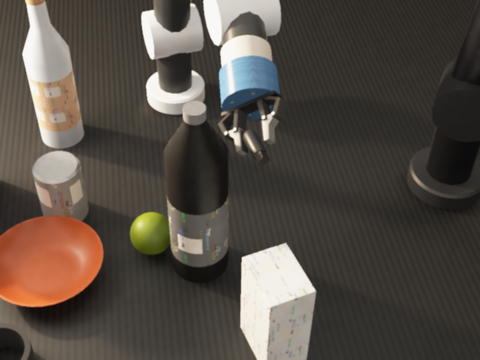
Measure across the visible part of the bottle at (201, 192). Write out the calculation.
Real span ≈ 8.5 cm
Edge pixels: (166, 192), (228, 192)
Span in the image = 228 - 166 = 62 px
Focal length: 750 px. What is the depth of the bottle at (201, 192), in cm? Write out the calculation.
Depth = focal length · real span / span in the image = 750 · 8.5 / 62 = 102.8 cm
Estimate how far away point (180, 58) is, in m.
1.37
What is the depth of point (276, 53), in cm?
157.7
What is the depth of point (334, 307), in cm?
112.0
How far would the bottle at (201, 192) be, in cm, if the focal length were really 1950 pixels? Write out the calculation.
Depth = focal length · real span / span in the image = 1950 · 8.5 / 62 = 267.3 cm
